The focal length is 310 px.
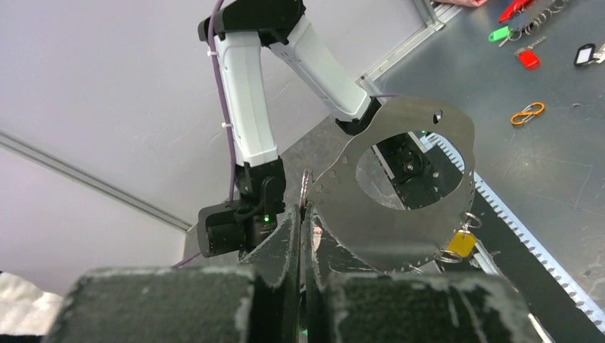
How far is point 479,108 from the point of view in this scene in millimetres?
574

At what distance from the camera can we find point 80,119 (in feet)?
2.681

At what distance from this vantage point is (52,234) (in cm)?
77.1

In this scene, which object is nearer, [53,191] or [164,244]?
[53,191]

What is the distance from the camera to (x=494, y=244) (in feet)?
1.432

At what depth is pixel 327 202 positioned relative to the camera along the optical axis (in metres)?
0.155

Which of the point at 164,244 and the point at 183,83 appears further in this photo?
the point at 164,244

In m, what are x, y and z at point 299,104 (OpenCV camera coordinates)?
(-0.023, -0.197, 0.896)

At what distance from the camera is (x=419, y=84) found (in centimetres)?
71.4

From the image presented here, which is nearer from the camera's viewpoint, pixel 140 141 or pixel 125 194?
pixel 140 141

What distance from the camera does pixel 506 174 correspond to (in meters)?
0.479

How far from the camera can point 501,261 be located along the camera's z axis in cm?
42.1

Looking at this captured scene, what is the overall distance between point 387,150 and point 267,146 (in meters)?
0.295

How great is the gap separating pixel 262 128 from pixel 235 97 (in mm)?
57

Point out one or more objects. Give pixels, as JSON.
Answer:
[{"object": "keyring", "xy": [462, 244]}]

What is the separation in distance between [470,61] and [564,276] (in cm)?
45.7

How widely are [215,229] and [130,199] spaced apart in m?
0.720

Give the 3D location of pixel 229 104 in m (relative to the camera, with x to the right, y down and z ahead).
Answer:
(-0.106, -0.092, 0.419)
